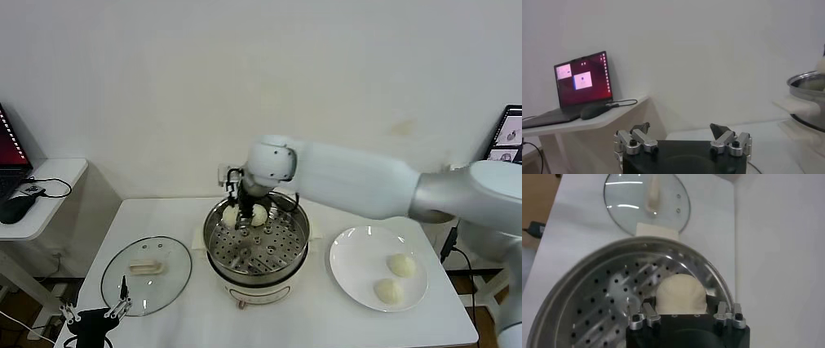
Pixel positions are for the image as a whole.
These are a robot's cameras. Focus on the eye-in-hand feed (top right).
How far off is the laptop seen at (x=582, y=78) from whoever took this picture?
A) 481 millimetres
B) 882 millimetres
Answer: B
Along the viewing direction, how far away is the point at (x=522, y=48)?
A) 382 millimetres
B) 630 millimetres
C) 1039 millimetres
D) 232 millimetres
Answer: C
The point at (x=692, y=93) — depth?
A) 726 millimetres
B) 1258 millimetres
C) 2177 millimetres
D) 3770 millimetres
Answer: A
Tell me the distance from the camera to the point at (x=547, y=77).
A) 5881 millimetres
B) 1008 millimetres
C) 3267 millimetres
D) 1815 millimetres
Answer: B
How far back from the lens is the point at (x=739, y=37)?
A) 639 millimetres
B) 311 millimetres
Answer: A
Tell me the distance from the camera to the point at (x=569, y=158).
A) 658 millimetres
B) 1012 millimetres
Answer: B
